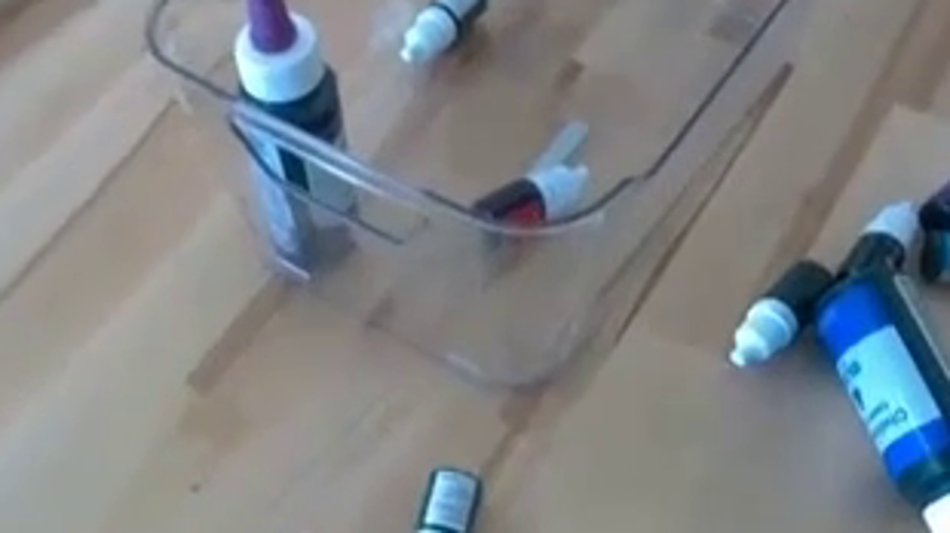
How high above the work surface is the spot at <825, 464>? roughly 0.0 cm
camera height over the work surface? roughly 31.7 cm
